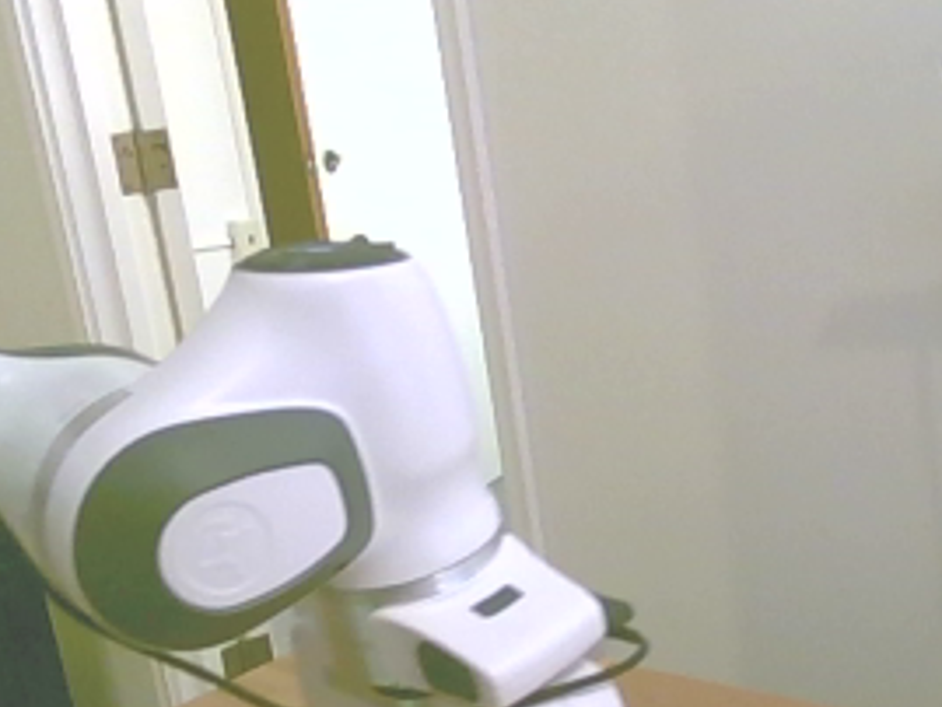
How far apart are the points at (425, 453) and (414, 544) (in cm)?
3.9
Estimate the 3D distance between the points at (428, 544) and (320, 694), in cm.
16.0
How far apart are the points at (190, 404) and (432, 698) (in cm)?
17.3
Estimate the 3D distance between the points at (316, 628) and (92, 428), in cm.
17.8
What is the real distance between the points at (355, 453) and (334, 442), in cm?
1.1
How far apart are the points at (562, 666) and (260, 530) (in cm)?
13.4
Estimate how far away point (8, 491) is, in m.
0.548
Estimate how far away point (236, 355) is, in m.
0.505
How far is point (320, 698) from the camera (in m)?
0.675
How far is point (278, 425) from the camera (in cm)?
49.7
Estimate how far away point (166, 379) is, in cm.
50.8
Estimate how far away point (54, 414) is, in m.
0.538
